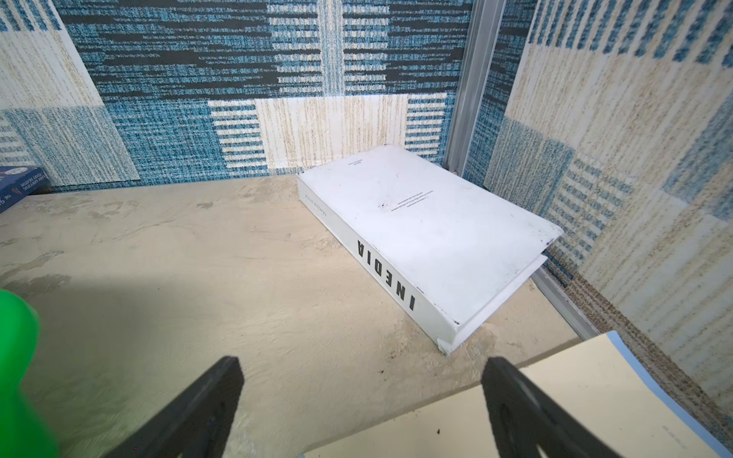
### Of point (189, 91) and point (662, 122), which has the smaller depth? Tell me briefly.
Should be point (662, 122).

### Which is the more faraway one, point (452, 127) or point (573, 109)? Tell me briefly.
Farther: point (452, 127)

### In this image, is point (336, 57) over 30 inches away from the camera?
no

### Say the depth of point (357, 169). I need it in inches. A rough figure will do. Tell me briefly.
Somewhere near 14 inches.

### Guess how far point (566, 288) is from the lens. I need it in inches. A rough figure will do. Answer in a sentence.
The camera is 12 inches from point (566, 288).

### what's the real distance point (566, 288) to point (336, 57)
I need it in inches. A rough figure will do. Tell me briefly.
Just about 17 inches.

